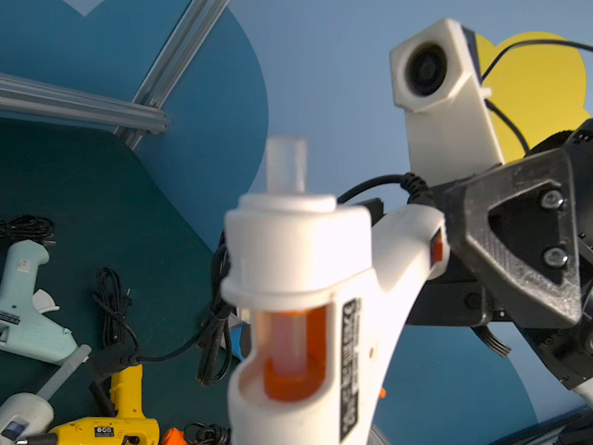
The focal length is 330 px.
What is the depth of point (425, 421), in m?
0.734
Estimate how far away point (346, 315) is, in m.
0.064
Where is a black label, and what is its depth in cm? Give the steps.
Location: (352, 308)
Endpoints: (348, 433), (351, 300)
Apparent span = sqrt((351 - 348)**2 + (433 - 300)**2) = 133 px
Actual span ~ 2.7 cm
Distance = focal length * actual span / apparent span = 330 * 2.7 / 133 = 6.7 cm
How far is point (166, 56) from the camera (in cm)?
59.8
